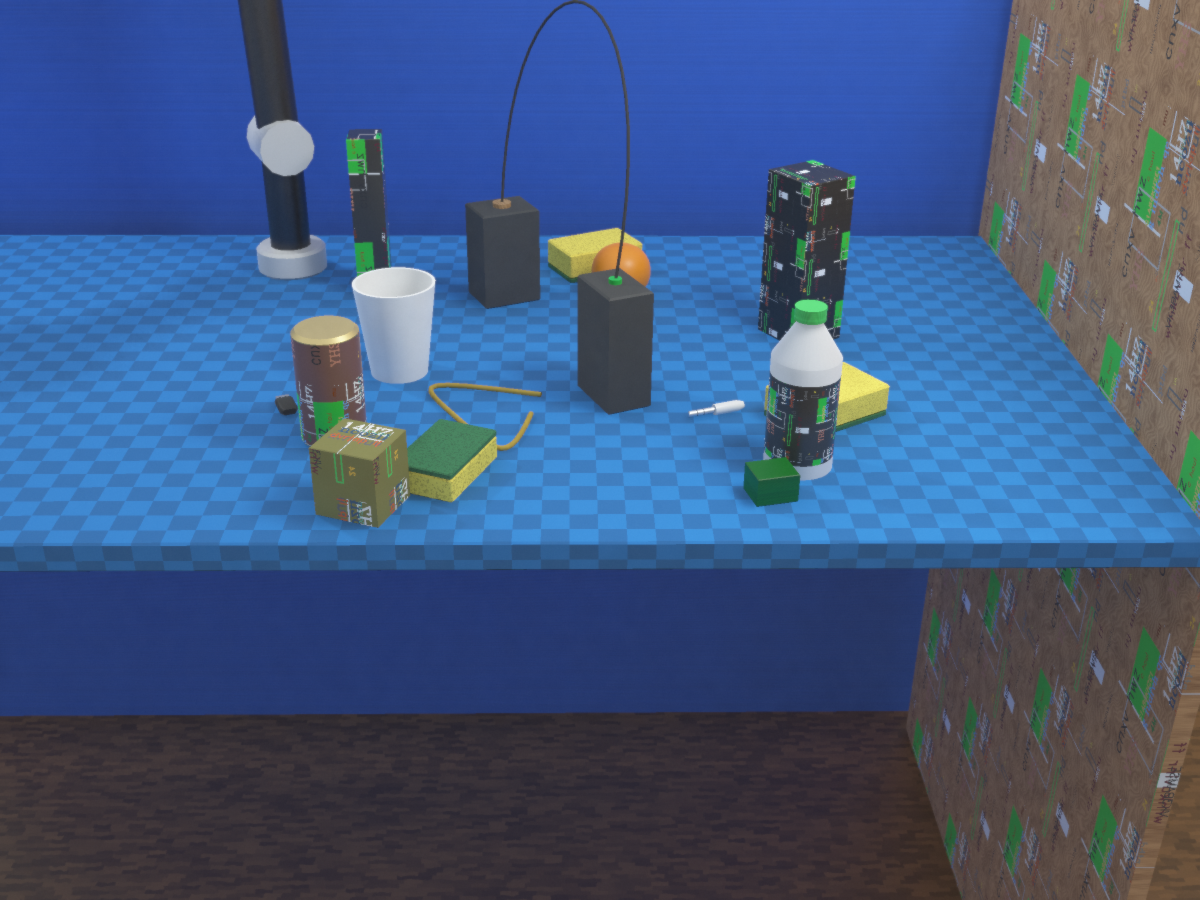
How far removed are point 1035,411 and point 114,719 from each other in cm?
168.4

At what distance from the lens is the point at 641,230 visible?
1.990 m

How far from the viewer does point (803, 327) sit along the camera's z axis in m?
1.272

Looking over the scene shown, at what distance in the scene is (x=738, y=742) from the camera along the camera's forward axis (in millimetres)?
2346

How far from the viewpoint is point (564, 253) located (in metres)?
1.765

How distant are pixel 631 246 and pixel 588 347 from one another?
0.960 ft

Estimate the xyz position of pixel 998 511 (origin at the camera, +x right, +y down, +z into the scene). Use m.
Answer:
(0.371, 0.057, 1.275)

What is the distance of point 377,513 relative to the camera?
4.045 feet

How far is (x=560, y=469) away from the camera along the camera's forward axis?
1339mm

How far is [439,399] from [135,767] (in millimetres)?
1172

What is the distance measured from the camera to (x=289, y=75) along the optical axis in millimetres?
1678

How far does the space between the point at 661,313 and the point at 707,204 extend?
352mm

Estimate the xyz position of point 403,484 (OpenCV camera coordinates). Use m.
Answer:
(-0.183, 0.032, 1.273)

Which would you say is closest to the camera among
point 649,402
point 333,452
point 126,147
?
point 333,452

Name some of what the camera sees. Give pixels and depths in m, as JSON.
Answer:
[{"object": "box", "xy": [360, 472], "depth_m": 1.217}, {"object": "cup", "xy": [396, 321], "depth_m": 1.459}]

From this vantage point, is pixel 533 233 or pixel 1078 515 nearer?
pixel 1078 515

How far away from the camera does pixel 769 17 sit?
1849mm

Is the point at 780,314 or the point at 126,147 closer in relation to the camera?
the point at 780,314
